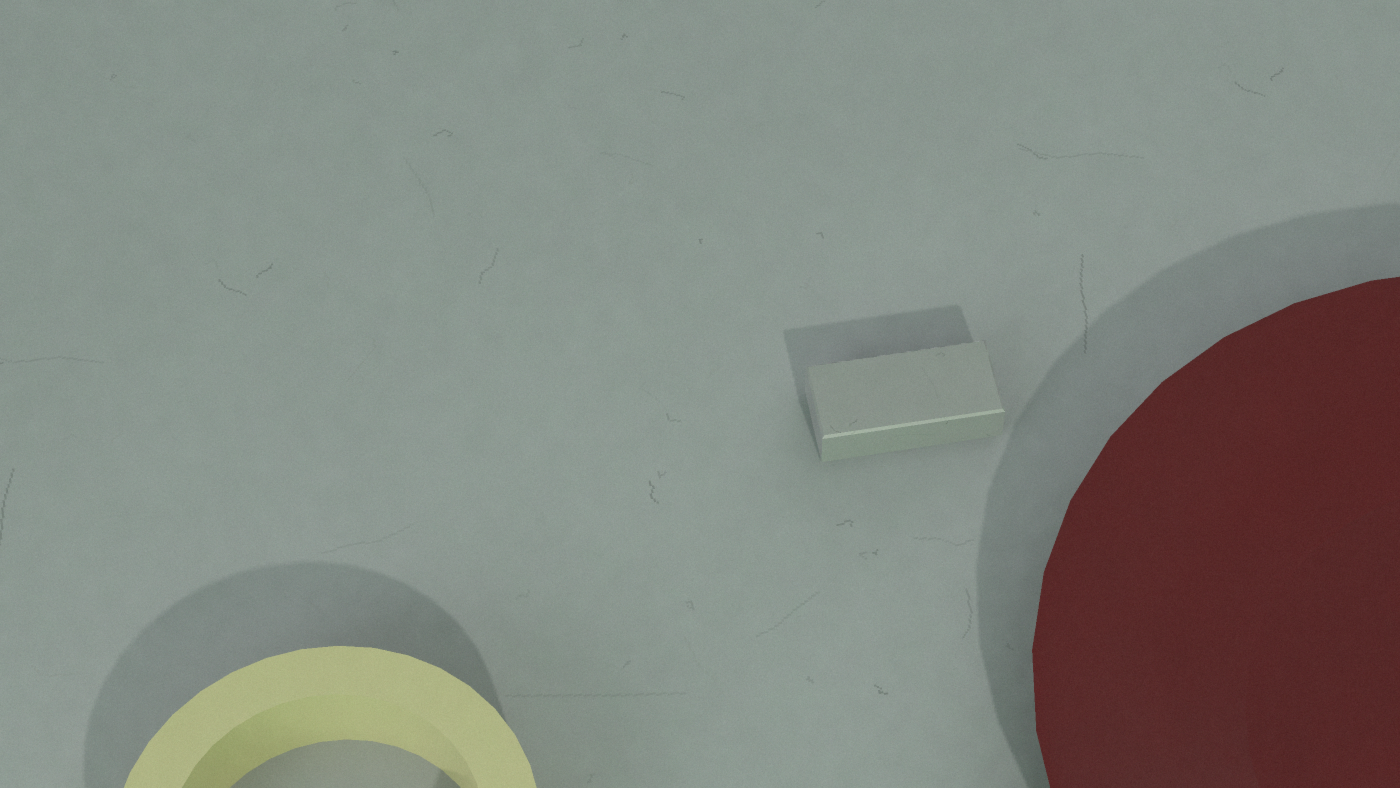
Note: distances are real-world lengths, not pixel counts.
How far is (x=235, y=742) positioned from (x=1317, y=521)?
28.5 centimetres

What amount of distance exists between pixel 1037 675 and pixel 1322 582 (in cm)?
8.9

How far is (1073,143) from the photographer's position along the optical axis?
83.7 centimetres

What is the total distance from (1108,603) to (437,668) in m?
0.170

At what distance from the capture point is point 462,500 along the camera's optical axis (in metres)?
0.771

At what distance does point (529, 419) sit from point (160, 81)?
166 mm

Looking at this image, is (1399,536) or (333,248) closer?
(1399,536)

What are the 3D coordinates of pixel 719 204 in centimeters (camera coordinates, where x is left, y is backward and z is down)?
(-0.6, -82.6, -5.4)

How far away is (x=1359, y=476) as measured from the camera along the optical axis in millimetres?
764

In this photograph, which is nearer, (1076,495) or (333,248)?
(1076,495)

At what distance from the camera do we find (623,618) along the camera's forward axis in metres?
0.750

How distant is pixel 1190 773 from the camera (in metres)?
0.712

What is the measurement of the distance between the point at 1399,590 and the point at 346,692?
0.891ft

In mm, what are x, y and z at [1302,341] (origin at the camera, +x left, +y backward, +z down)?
(-161, -771, -14)

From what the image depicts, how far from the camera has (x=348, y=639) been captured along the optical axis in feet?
2.453

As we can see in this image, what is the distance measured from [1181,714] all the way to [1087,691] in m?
0.026

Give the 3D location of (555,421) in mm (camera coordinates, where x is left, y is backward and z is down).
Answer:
(39, -785, 7)

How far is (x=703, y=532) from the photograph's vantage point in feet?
2.508

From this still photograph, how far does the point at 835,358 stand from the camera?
0.796 m

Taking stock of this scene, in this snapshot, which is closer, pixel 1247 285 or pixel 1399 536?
pixel 1399 536

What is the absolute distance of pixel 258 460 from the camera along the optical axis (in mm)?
779
